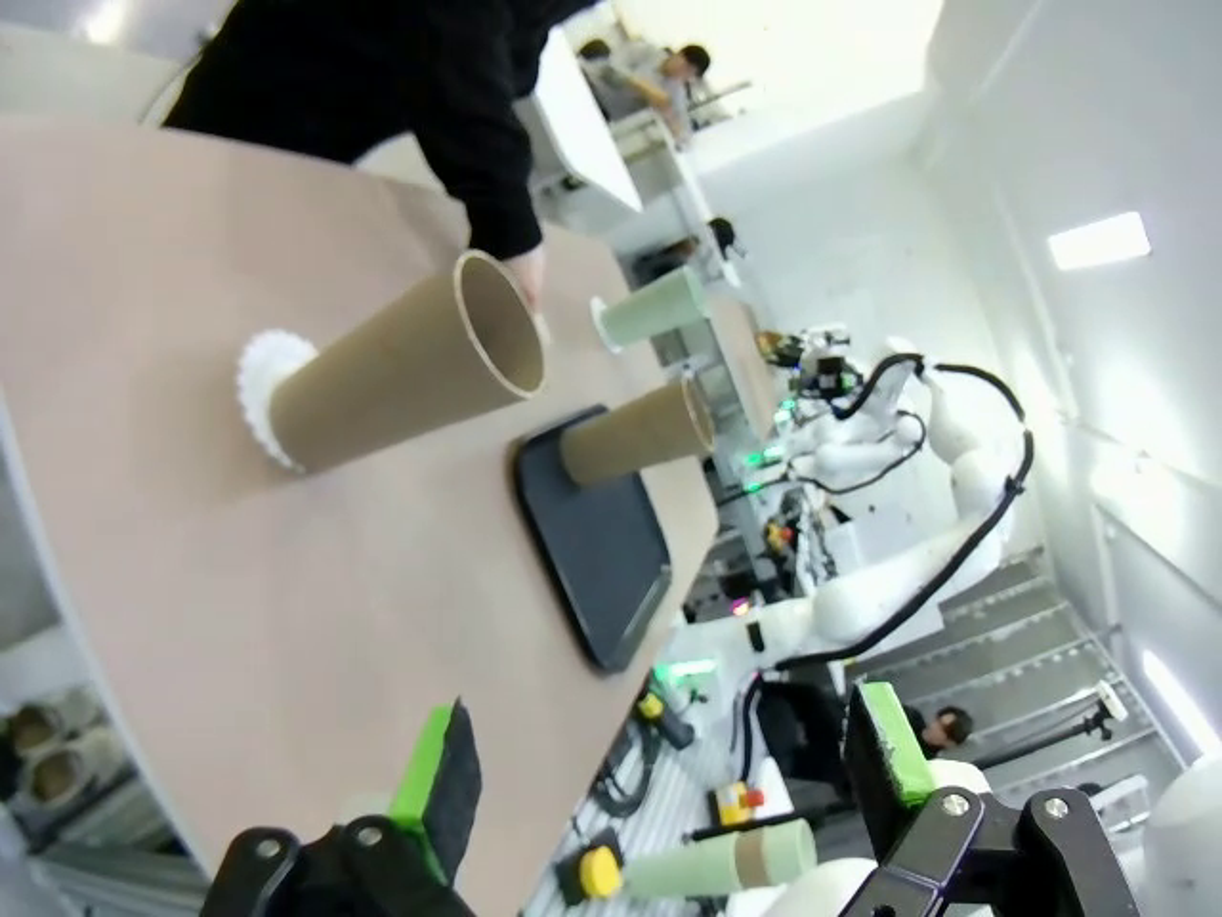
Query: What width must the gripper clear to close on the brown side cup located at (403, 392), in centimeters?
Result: roughly 7.4 cm
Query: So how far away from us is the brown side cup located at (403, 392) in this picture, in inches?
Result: 14.0 in.
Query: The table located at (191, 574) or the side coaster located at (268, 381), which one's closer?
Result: the table
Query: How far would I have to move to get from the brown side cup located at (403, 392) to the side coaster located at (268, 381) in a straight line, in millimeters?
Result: They're about 118 mm apart.
